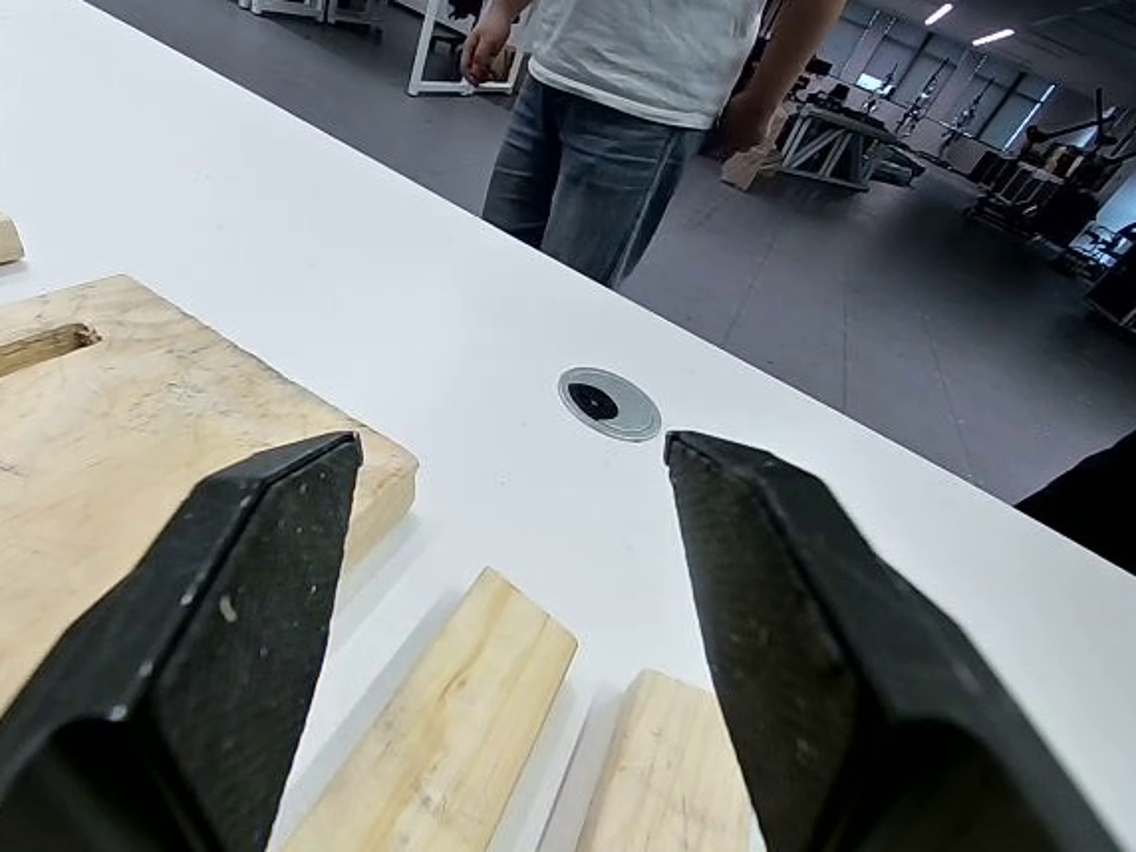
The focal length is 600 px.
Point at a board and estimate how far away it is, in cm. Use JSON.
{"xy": [427, 781], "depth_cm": 13.4}
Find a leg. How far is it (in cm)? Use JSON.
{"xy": [620, 157], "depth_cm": 91.5}
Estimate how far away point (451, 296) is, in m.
0.35
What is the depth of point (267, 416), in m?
0.19
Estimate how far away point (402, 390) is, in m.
0.27
